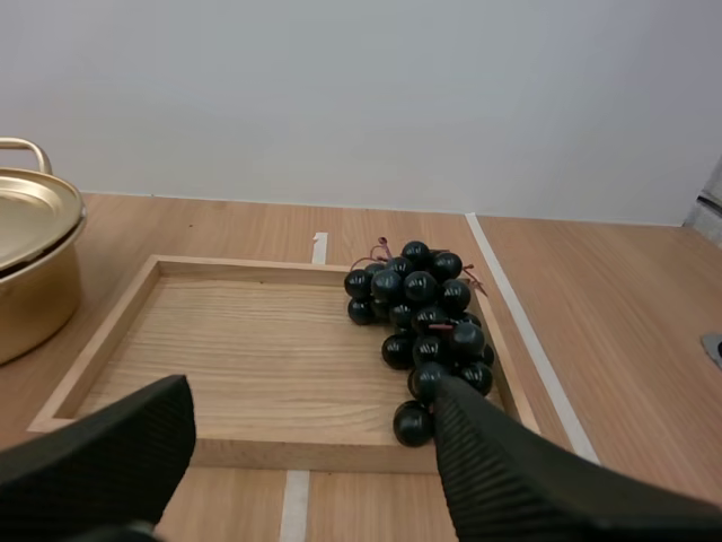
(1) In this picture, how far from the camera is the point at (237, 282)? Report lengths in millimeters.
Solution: Around 344 millimeters.
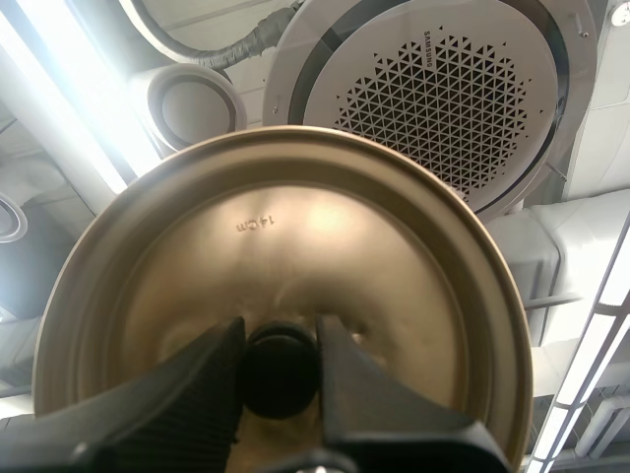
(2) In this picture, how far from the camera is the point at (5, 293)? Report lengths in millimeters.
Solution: Around 2114 millimeters.
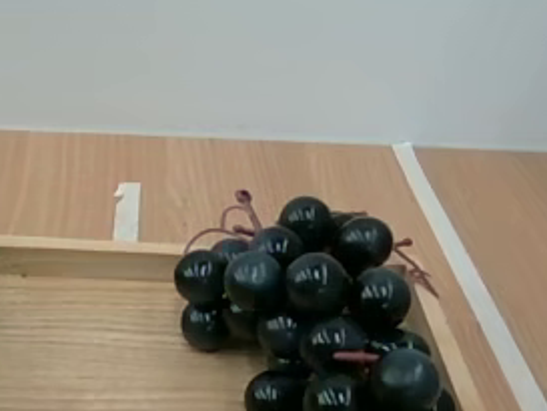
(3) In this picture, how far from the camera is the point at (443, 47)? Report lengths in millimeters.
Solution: Around 468 millimeters.
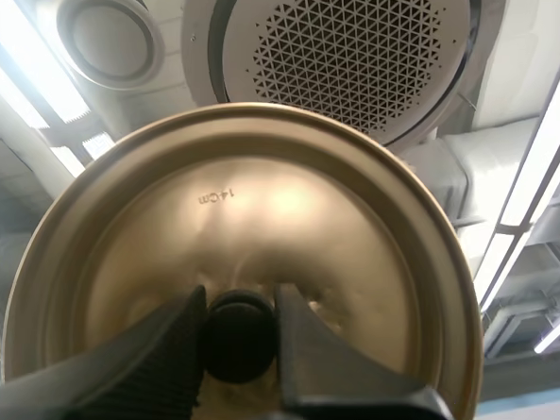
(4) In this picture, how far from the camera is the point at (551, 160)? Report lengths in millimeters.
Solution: Around 1582 millimeters.
